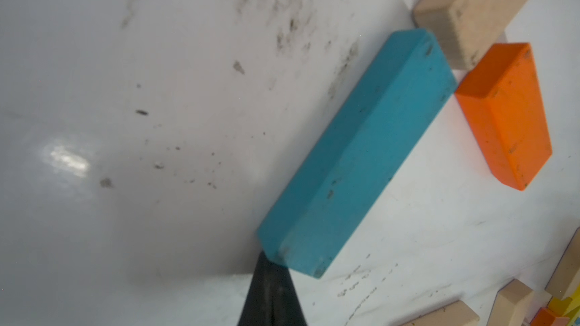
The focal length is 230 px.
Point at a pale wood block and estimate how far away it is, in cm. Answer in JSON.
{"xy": [514, 298], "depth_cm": 21.0}
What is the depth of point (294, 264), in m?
0.080
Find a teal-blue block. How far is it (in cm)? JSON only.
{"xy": [406, 86], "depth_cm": 7.5}
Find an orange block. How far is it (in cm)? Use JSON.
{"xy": [498, 92], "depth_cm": 9.8}
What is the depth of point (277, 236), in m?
0.078
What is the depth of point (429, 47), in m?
0.074
